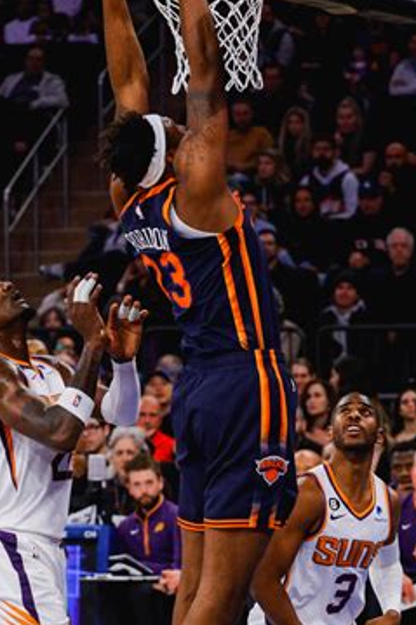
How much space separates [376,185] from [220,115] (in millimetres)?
10879

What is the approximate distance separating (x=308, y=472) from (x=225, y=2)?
6.17ft

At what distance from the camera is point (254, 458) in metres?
6.58

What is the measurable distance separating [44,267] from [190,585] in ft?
39.5

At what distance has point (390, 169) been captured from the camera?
1713cm

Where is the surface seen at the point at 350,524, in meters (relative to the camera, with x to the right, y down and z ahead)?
(0.54, 0.80, 7.66)

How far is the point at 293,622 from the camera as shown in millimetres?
7223

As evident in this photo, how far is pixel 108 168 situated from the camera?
678cm

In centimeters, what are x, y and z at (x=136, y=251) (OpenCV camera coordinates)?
(-24, -20, 687)

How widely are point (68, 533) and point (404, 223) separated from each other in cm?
507

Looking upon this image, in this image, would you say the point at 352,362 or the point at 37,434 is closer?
the point at 37,434

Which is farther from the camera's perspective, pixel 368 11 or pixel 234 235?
pixel 368 11

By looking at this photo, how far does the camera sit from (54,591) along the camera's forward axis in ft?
23.0

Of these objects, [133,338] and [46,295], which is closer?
[133,338]

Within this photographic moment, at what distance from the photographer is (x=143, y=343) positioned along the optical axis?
16455 millimetres

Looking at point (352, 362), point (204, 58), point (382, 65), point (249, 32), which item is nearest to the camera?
point (204, 58)

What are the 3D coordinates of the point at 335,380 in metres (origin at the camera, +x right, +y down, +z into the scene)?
(0.92, 0.49, 14.70)

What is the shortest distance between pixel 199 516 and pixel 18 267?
43.9ft

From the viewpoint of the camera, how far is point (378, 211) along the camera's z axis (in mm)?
16943

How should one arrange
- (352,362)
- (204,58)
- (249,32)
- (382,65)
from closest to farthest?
(204,58), (249,32), (352,362), (382,65)

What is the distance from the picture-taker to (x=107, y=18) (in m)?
7.00

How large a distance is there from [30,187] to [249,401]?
14.3m

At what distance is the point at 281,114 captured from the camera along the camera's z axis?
1860 cm
